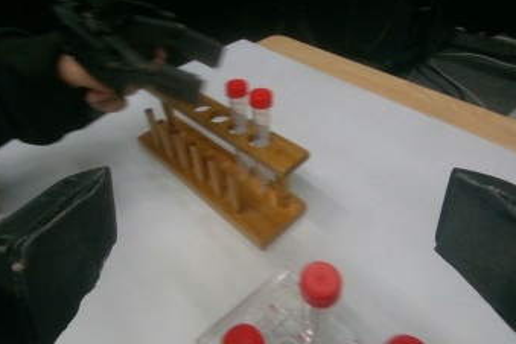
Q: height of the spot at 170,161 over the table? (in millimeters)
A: 15
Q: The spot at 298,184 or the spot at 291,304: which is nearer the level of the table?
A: spot at 298,184
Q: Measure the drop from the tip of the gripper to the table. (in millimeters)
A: 204
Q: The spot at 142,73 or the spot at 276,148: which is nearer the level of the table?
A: spot at 276,148
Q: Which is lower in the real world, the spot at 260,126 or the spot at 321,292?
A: spot at 260,126
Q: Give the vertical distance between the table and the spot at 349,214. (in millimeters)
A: 0
